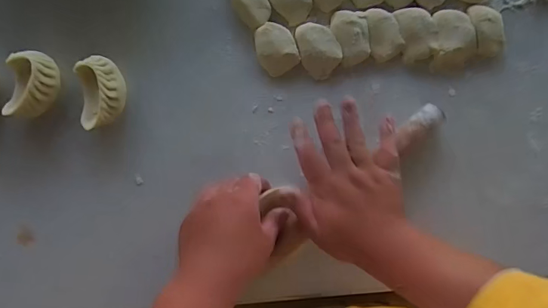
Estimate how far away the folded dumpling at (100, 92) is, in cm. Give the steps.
Opposite edges: (94, 55), (94, 128)
True size ≈ 7.2 cm
Size in the image = 128 − 55 = 73 px
Focal length ≈ 420 px
Depth = focal length × true size ÷ size in the image = 420 × 7.2 ÷ 73 = 41.4 cm
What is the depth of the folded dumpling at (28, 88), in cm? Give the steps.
Opposite edges: (31, 50), (31, 117)
True size ≈ 6.5 cm
Size in the image = 117 − 50 = 67 px
Depth = focal length × true size ÷ size in the image = 420 × 6.5 ÷ 67 = 40.7 cm
